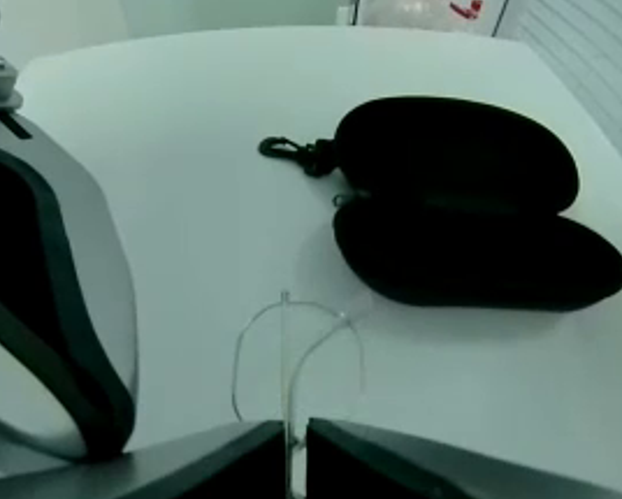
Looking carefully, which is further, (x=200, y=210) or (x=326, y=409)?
(x=200, y=210)

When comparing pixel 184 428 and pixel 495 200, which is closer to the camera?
pixel 184 428

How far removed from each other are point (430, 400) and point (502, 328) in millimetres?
57

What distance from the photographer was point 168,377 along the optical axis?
15.6 centimetres

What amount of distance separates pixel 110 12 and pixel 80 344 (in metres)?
1.492

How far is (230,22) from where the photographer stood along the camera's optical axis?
1142mm

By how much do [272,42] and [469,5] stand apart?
3.917 feet

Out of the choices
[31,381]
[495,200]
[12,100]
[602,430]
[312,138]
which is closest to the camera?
[31,381]

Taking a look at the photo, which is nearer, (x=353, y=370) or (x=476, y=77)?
(x=353, y=370)

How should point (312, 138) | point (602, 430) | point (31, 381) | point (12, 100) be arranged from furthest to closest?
1. point (312, 138)
2. point (602, 430)
3. point (12, 100)
4. point (31, 381)

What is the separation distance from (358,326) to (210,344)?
2.94 inches

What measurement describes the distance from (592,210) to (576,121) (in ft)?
0.385

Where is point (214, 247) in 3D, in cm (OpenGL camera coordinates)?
(-5.5, 0.1, -19.5)

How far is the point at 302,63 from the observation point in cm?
29.9

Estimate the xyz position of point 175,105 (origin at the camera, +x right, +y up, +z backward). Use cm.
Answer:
(-11.2, 12.1, -26.7)

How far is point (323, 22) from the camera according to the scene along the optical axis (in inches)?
46.08

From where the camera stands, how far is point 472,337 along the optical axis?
0.167 metres

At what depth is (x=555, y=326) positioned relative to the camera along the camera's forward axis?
0.558ft

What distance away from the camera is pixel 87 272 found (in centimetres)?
8.0

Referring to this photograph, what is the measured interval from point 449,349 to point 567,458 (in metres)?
0.083

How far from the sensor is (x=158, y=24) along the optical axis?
43.66 inches

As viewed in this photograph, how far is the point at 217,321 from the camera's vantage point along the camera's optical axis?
171 millimetres

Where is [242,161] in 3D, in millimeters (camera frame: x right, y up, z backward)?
(-46, 60, -231)
